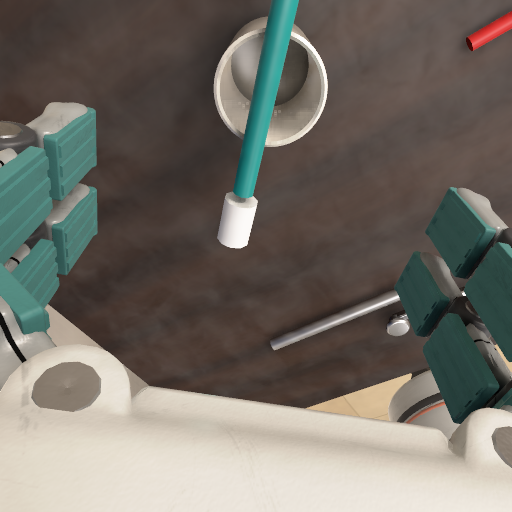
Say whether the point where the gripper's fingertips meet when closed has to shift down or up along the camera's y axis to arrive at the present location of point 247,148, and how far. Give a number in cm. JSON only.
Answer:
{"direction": "up", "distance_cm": 5.7}

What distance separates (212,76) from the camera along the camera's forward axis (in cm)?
34.7

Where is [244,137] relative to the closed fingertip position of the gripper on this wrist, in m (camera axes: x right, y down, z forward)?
(-0.011, -0.064, 0.130)

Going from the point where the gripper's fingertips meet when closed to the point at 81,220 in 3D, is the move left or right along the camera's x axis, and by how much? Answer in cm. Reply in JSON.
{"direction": "left", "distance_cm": 6.1}

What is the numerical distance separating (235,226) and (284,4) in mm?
147

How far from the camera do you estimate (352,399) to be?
193.8 cm

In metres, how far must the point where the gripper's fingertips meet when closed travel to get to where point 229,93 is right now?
0.20

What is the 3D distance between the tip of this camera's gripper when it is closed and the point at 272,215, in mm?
280

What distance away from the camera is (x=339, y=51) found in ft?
1.09

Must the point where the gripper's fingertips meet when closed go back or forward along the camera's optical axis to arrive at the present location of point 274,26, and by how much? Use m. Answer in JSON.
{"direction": "forward", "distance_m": 0.087}

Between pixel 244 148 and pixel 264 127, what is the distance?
0.067ft

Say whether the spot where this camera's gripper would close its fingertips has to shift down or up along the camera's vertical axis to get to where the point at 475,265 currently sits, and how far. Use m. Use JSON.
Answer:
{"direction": "down", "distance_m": 0.020}

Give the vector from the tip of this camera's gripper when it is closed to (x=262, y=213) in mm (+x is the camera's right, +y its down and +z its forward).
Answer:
(3, -28, 277)

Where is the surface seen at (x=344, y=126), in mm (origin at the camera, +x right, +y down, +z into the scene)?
(81, -118, 369)

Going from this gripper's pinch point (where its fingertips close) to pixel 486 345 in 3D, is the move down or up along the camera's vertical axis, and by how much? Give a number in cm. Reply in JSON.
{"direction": "down", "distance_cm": 4.3}

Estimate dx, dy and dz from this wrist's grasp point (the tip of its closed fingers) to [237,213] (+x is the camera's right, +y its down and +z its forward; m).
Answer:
(-0.017, -0.015, 0.154)

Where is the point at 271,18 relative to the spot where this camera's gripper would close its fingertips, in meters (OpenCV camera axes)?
(0.006, -0.120, 0.086)

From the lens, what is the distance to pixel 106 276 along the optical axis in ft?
1.58

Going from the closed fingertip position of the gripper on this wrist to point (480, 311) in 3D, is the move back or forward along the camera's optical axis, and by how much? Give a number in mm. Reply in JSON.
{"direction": "back", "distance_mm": 32}
